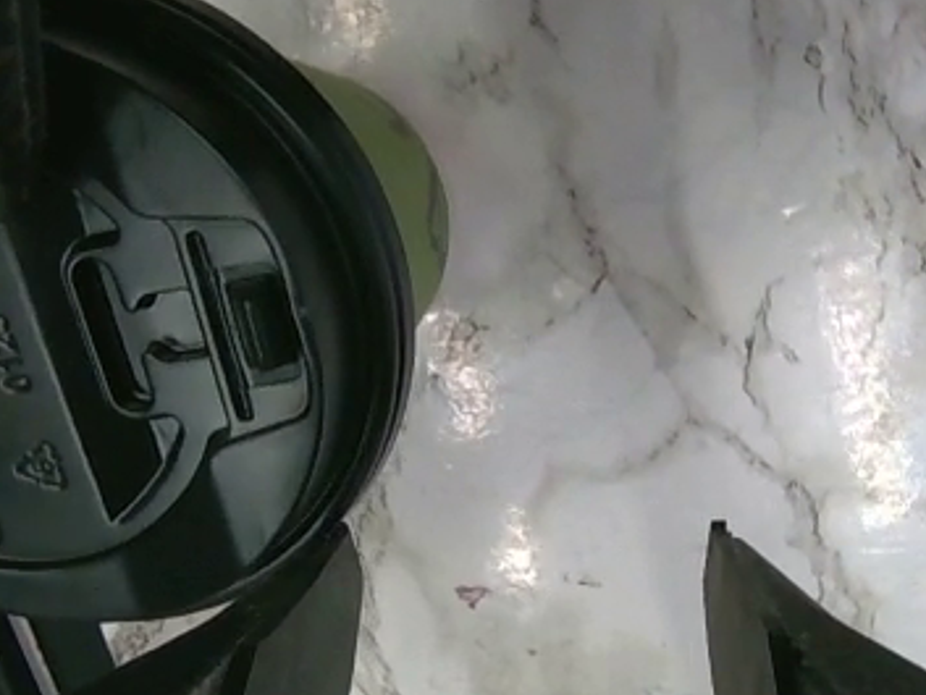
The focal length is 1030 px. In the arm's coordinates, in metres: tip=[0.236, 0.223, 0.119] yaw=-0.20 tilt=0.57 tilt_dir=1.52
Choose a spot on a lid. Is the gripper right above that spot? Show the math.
Lid: at (66, 368)
Going straight down, the gripper lands at: (587, 374)
Offset right in the picture ≈ -0.055 m
Offset up in the picture ≈ 0.033 m
Picture right, in the arm's axes = (cos(yaw), sin(yaw)) = (cos(-0.20), sin(-0.20)) = (0.980, -0.199)
Picture up, in the arm's axes = (-sin(yaw), cos(yaw)) = (0.199, 0.980)
Move = offset right × picture right + offset up × picture up = -0.055 × (0.980, -0.199) + 0.033 × (0.199, 0.980) = (-0.047, 0.043) m
Target = tip + move = (0.236, 0.223) + (-0.047, 0.043) = (0.189, 0.266) m
Distance to move = √((-0.047)² + 0.043²) = 0.064 m
Lined up (within 0.02 m)? 0.064 ≥ 0.02, so no
